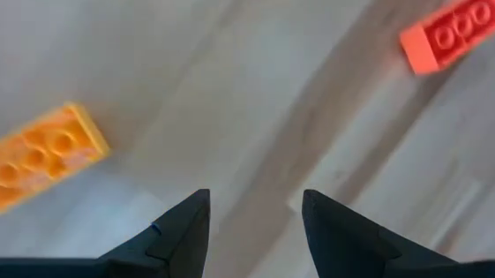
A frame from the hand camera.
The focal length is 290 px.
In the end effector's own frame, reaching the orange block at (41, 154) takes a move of 0.113 m left, 0.004 m up and 0.044 m forward.
